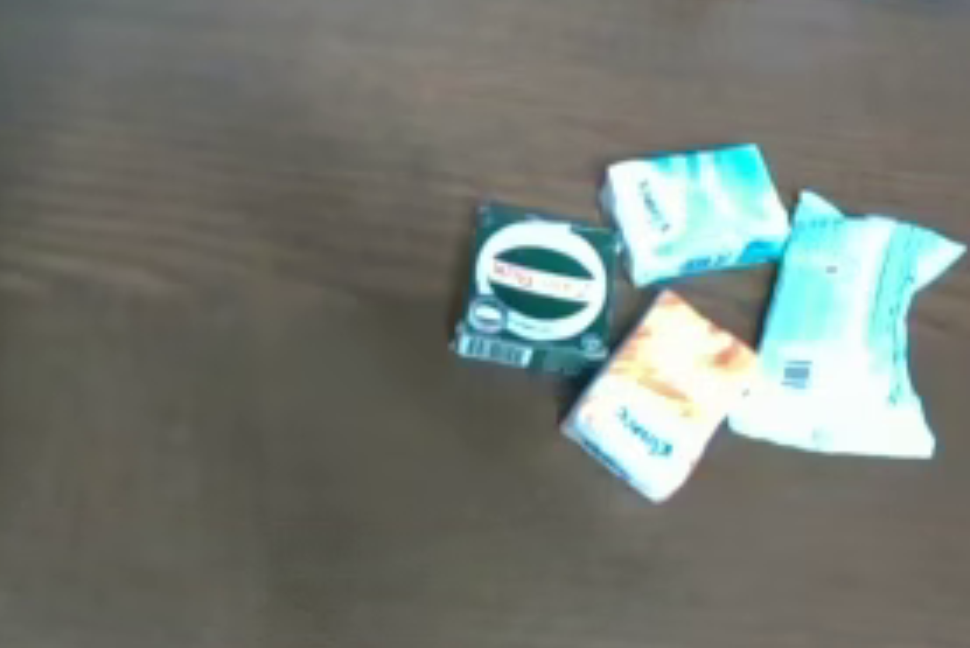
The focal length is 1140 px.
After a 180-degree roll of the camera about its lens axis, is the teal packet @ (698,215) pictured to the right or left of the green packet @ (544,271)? left
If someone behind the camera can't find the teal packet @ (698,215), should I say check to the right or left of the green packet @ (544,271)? right
